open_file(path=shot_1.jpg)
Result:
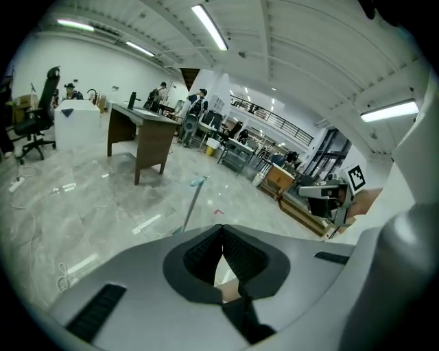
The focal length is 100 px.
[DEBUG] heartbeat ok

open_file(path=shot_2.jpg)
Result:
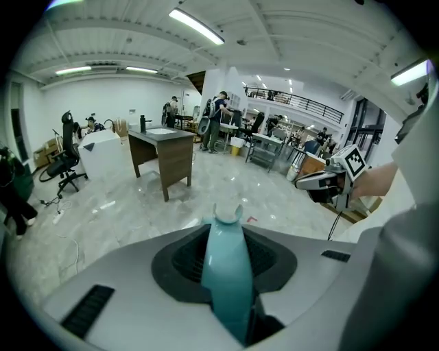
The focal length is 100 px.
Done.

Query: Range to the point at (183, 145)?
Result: approx. 3.4 feet
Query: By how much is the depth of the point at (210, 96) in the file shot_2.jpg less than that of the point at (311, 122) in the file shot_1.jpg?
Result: 6.7 feet
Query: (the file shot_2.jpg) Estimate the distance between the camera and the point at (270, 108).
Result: approx. 19.8 feet
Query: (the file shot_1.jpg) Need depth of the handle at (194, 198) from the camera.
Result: approx. 1.6 feet
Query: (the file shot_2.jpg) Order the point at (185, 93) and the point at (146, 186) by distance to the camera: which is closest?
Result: the point at (146, 186)
